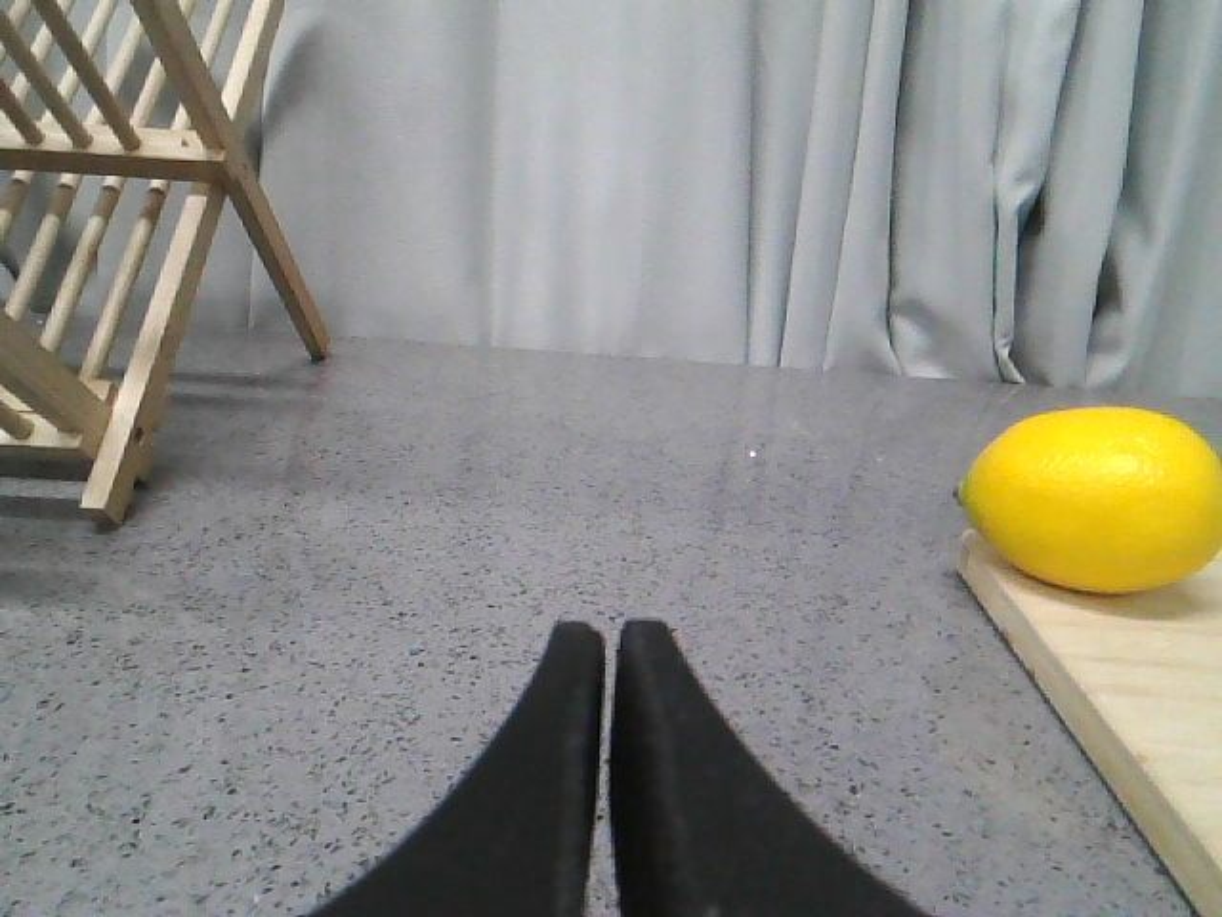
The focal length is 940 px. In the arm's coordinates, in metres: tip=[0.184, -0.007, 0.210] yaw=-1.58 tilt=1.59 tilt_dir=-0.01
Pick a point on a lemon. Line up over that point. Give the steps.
Lemon: at (1093, 497)
Going straight down, the gripper lands: below the image
Gap right in the image ≈ 0.169 m
Gap up in the image ≈ 0.193 m
Image right, in the arm's axes = (cos(yaw), sin(yaw)) = (cos(-1.58), sin(-1.58)) = (-0.009, -1.000)
Image up, in the arm's axes = (-sin(yaw), cos(yaw)) = (1.000, -0.009)
Move = gap right × image right + gap up × image up = 0.169 × (-0.009, -1.000) + 0.193 × (1.000, -0.009) = (0.191, -0.171) m
New position = tip + move = (0.184, -0.007) + (0.191, -0.171) = (0.375, -0.178) m
Length of the move = √(0.191² + (-0.171)²) = 0.256 m
Lined up to begin with (within 0.02 m)? 0.256 ≥ 0.02, so no
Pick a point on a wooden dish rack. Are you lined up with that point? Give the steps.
Wooden dish rack: at (182, 277)
Going straight down, the gripper lands: below the image
Gap right in the image ≈ -0.188 m
Gap up in the image ≈ 0.330 m
Image right, in the arm's axes = (cos(yaw), sin(yaw)) = (cos(-1.58), sin(-1.58)) = (-0.009, -1.000)
Image up, in the arm's axes = (-sin(yaw), cos(yaw)) = (1.000, -0.009)
Move = gap right × image right + gap up × image up = -0.188 × (-0.009, -1.000) + 0.330 × (1.000, -0.009) = (0.332, 0.185) m
New position = tip + move = (0.184, -0.007) + (0.332, 0.185) = (0.516, 0.178) m
Length of the move = √(0.332² + 0.185²) = 0.380 m
Lined up (within 0.02 m)? 0.380 ≥ 0.02, so no
